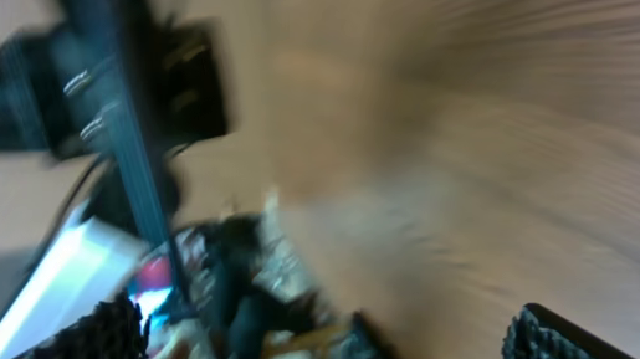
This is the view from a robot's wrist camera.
* **the surface at <464, 158> camera range:** 38.6 centimetres
* **range to the surface at <454, 349>:** 43.9 centimetres
* **nearer item, the surface at <580, 40> vs the surface at <505, 52>:** the surface at <580, 40>
* **range the surface at <464, 158> to the surface at <41, 183>:** 77.8 centimetres
* **farther item, the surface at <544, 122> vs the surface at <375, 39>:** the surface at <375, 39>
* **depth reading for the surface at <41, 183>:** 78.4 centimetres
